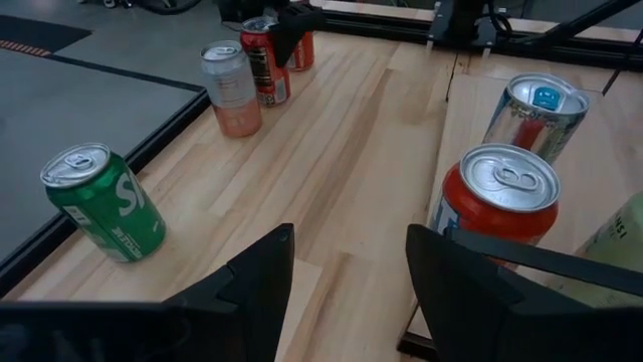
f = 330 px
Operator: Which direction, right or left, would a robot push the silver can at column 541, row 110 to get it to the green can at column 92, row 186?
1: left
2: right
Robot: 1
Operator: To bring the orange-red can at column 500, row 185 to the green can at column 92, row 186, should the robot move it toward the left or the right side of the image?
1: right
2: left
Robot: 2
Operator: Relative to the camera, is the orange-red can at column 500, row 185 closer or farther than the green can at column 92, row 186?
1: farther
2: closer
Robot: 2
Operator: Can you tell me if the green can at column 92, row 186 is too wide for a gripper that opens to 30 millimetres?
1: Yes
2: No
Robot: 1
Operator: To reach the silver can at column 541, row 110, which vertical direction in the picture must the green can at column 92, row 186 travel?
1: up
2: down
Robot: 1
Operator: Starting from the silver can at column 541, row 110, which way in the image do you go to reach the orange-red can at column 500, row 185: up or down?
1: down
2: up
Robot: 1
